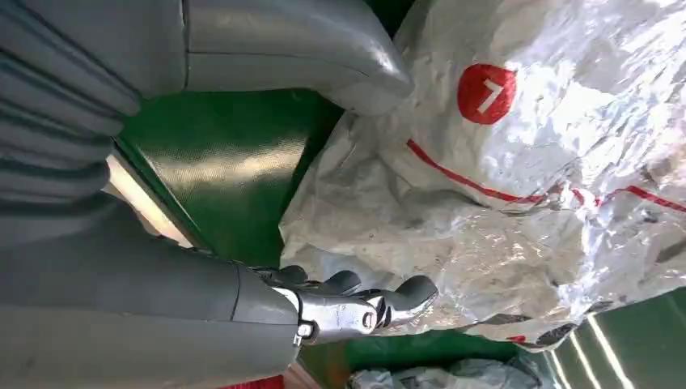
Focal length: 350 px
Estimate the distance between the camera and pixel (483, 374).
13.7 in
How far away does pixel (472, 354) sit from the point where this was shot?
14.7 in
Can you tell how far pixel (442, 344) is from the camera?
14.2 in
How far are pixel (483, 374) and pixel (472, 354) from each other?
1.1 in
What is the distance between pixel (442, 344) and pixel (557, 369), measured point to point?
4.9 in
Give me the depth of pixel (557, 369).
14.2 in
